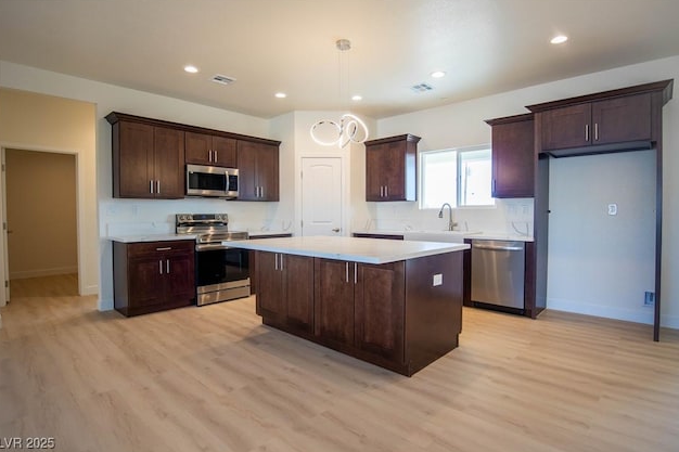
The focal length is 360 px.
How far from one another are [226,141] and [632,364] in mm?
5230

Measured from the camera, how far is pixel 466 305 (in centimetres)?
463

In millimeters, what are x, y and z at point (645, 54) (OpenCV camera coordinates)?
(3088, -1728, 3631)

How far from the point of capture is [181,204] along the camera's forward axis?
5.22m

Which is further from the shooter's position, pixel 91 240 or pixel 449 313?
pixel 91 240

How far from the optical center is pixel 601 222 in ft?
13.5

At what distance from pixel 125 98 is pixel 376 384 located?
4588 millimetres

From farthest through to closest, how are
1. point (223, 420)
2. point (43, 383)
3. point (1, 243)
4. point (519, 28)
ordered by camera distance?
point (1, 243), point (519, 28), point (43, 383), point (223, 420)

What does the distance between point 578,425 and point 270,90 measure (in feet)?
15.0

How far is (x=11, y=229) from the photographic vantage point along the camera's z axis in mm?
6621

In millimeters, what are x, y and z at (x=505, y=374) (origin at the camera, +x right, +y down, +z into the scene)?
(1239, 1105, 2691)

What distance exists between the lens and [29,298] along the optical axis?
511 centimetres

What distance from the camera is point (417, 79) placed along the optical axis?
4324 mm

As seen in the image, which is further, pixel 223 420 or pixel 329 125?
pixel 329 125

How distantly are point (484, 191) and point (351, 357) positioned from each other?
128 inches

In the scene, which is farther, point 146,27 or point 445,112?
point 445,112

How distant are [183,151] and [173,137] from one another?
22 cm

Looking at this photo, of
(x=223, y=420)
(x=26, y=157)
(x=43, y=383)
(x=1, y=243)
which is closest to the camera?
(x=223, y=420)

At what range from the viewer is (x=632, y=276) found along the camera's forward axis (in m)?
3.95

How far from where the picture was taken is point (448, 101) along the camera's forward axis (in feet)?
17.0

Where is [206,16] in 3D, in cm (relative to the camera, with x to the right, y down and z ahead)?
(-107, -169, 292)

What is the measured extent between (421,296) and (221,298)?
310cm

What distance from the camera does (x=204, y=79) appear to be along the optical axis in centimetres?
435
